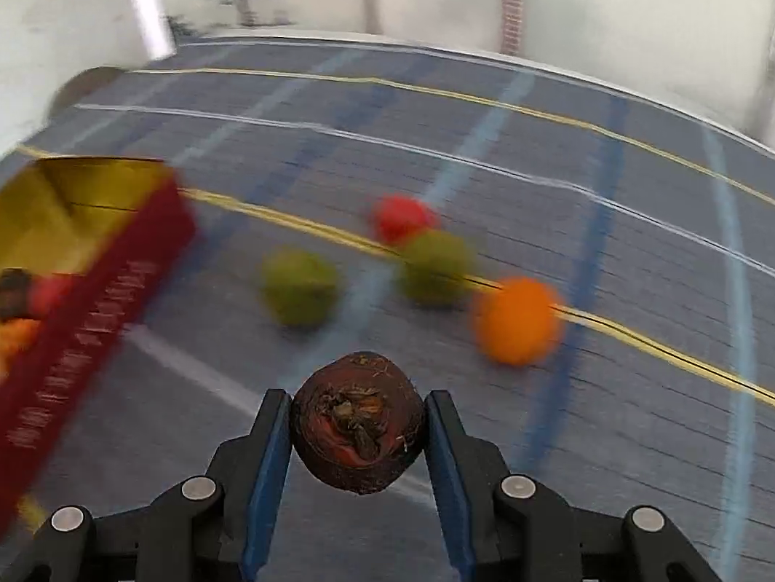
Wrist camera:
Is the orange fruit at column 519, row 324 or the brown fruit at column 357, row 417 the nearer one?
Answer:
The brown fruit, it seems.
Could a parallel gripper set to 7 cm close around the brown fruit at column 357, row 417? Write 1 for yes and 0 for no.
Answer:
1
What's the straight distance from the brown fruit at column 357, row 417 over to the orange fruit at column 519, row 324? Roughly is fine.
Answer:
Close to 0.10 m.
